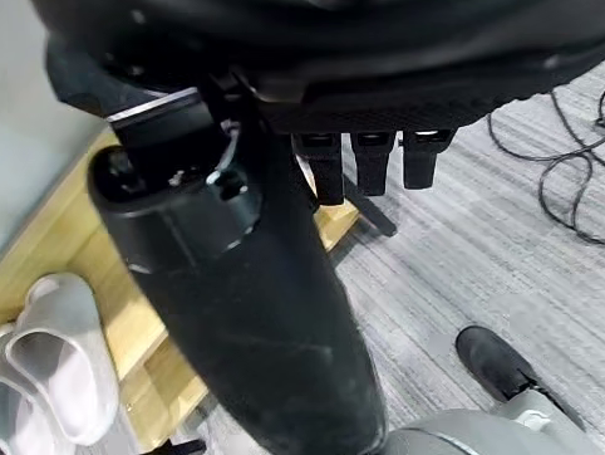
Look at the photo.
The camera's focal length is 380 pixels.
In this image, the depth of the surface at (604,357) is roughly 48.7 centimeters.
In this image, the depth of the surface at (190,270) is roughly 6.3 centimeters.
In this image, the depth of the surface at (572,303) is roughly 51.8 centimeters.
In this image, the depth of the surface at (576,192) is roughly 55.4 centimeters.
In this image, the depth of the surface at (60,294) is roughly 52.8 centimeters.
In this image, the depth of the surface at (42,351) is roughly 49.5 centimeters.
